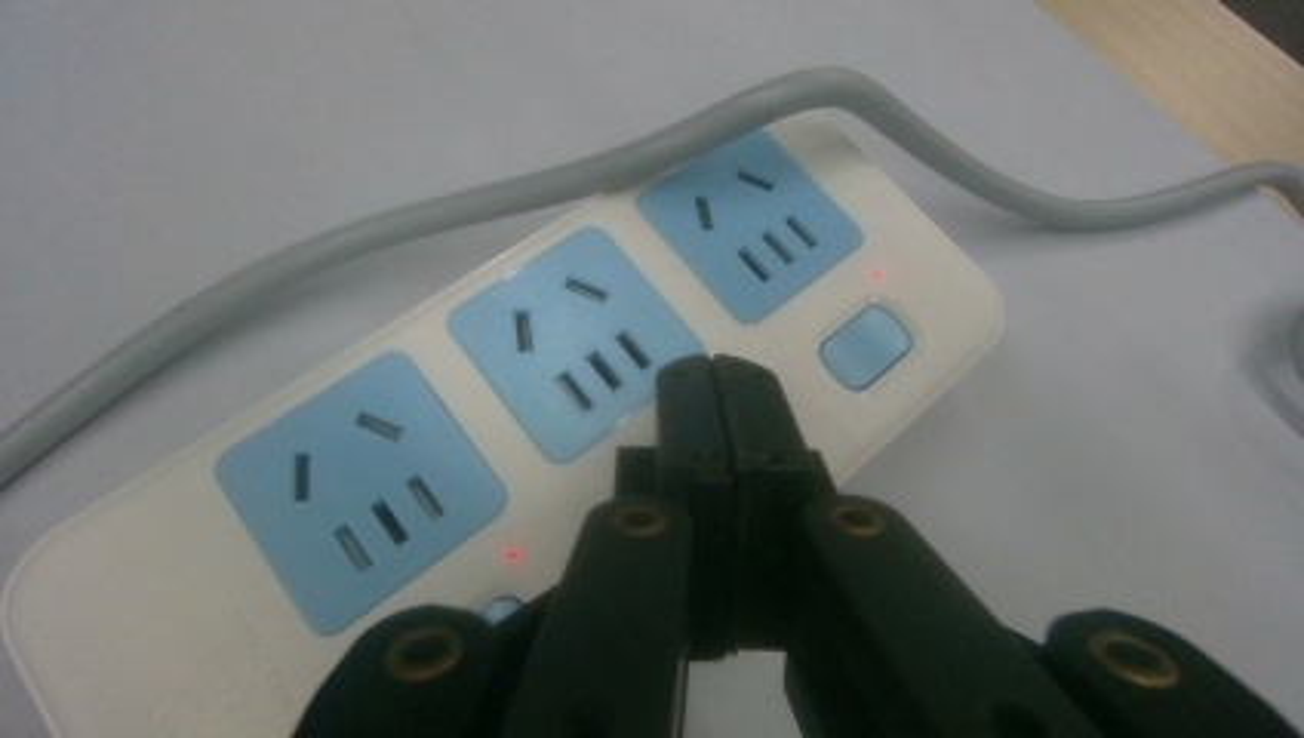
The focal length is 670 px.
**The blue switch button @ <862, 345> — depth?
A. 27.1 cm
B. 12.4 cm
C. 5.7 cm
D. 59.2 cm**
B.

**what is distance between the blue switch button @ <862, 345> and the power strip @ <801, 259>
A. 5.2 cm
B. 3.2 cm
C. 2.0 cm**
C.

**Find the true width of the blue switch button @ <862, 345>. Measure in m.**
0.011 m.

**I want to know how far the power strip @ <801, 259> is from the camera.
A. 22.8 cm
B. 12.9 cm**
B.

